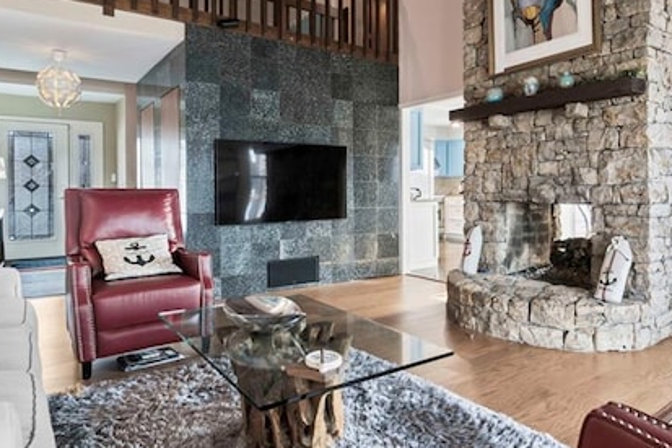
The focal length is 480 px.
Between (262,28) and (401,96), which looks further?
(401,96)

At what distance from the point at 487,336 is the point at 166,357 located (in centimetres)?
211

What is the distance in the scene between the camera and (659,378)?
255 cm

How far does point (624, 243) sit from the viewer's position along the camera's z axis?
310 cm

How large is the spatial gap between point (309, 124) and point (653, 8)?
3.37m

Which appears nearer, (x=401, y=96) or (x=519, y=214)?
(x=519, y=214)

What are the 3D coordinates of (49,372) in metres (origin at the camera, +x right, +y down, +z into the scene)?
(-1.61, 0.83, 3.10)

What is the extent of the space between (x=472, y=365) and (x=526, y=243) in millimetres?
1926

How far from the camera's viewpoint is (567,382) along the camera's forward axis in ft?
8.45

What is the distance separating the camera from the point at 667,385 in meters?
2.46

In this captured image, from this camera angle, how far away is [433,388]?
2.49 meters

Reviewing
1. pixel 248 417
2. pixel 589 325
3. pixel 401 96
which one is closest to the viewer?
pixel 248 417

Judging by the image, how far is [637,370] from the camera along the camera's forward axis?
106 inches

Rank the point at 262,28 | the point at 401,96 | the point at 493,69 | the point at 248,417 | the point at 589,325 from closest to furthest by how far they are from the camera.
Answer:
the point at 248,417, the point at 589,325, the point at 493,69, the point at 262,28, the point at 401,96

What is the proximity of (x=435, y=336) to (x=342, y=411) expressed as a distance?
1540 mm

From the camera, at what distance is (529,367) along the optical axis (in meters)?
2.81

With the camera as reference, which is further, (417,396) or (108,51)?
(108,51)

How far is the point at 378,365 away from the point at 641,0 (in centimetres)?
300

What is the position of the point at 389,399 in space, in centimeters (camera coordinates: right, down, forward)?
(27, 84, 240)

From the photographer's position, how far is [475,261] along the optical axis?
4.10 m

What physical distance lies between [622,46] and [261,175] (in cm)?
343

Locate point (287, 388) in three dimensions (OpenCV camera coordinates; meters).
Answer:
(-0.15, 0.53, 1.66)

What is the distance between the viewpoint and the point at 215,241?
485 cm
